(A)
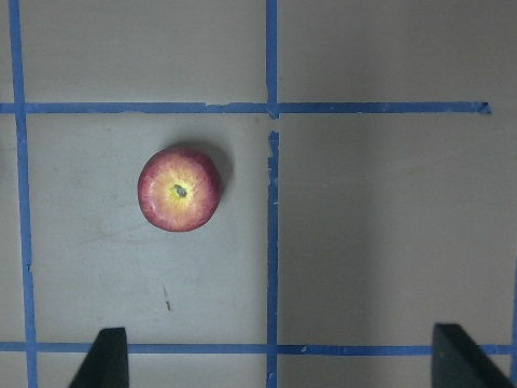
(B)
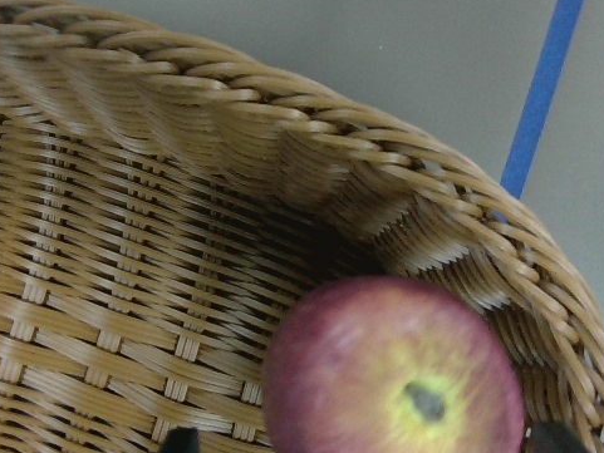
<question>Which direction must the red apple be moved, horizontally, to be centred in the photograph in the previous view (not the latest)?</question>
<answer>Right.</answer>
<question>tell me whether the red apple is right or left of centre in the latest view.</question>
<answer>Right.</answer>
